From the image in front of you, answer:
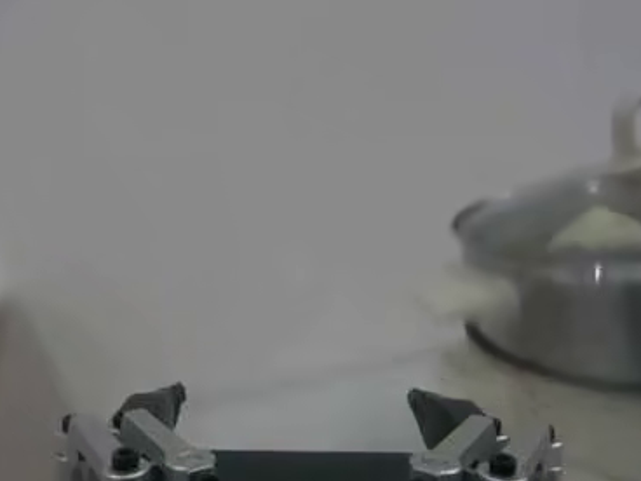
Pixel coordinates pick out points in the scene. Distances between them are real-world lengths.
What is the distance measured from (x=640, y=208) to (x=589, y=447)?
0.764 feet

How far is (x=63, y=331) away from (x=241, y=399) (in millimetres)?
241

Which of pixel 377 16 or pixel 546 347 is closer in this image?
pixel 546 347

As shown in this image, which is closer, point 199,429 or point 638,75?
point 199,429

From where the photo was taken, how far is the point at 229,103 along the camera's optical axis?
67.7cm

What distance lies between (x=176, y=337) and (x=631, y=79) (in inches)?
24.84

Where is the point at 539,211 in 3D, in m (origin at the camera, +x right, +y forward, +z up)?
(0.175, 0.477, 0.023)

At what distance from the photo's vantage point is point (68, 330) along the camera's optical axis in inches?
27.50

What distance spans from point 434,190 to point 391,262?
10.1 centimetres

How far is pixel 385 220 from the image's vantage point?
0.711 m

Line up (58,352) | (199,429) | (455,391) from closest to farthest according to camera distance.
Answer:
1. (455,391)
2. (199,429)
3. (58,352)

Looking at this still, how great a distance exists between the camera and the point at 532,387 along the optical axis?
338mm

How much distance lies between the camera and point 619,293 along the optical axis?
0.283 meters

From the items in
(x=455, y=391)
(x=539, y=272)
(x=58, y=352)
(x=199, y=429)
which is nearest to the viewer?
(x=539, y=272)

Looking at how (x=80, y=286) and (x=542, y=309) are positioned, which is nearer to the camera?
(x=542, y=309)

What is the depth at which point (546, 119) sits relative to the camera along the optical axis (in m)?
0.710

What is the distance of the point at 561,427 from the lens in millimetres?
331

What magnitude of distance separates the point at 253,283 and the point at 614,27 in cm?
52.2

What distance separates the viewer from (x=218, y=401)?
71.7 cm

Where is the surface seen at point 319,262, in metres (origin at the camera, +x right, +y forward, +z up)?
(-0.003, 0.711, -0.027)

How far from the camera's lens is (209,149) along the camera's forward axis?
2.237 feet

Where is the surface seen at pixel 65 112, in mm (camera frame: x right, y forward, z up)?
(-304, 662, 152)

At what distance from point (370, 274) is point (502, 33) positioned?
322 mm
